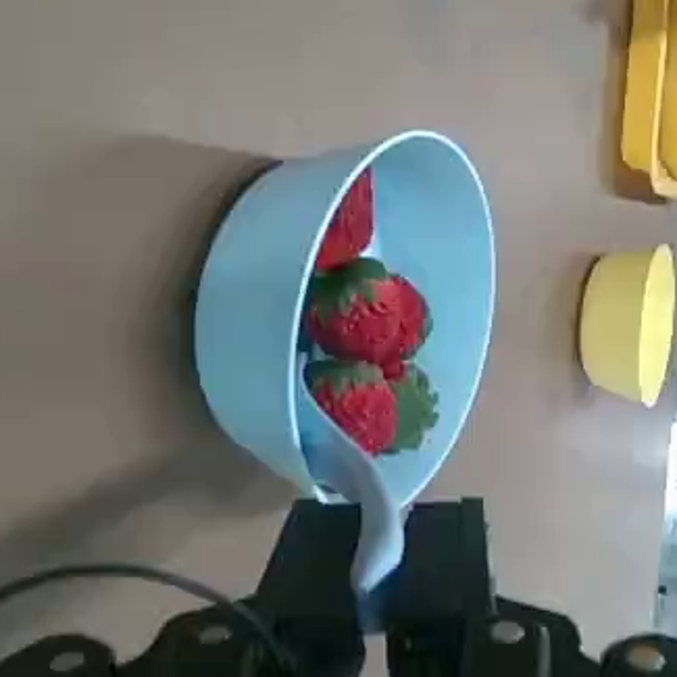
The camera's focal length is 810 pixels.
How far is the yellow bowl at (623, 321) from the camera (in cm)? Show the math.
True size ≈ 10.4 cm
Edges: (622, 397), (629, 250)
Size in pixels = √((629 − 622)² + (397 − 250)²) = 147 px
Distance = focal length × true size / size in pixels = 810 × 10.4 / 147 = 57.3 cm
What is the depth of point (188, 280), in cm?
22.9
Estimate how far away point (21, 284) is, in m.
0.18
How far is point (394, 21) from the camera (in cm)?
31.4
